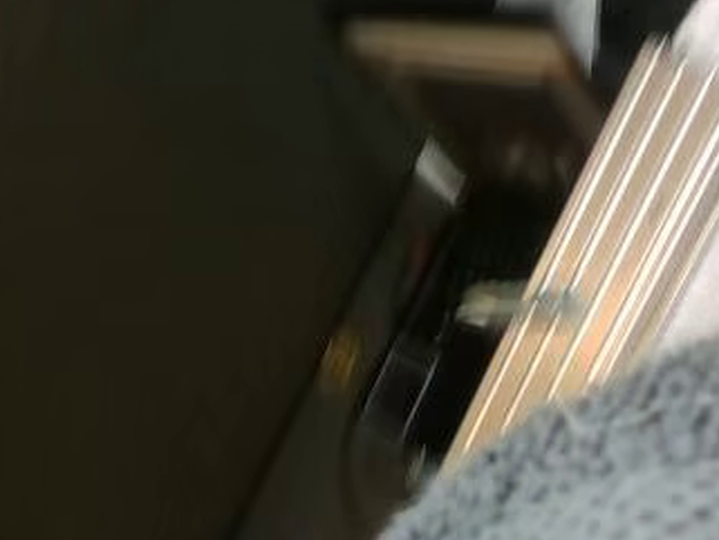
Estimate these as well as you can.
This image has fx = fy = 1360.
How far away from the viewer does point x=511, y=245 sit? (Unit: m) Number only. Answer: 1.109
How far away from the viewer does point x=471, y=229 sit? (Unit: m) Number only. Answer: 1.169
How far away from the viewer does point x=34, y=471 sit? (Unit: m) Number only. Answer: 1.365
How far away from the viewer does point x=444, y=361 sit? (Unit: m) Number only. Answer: 1.158
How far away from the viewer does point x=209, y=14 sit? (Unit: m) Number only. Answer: 1.124
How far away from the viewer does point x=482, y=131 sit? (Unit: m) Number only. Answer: 1.049
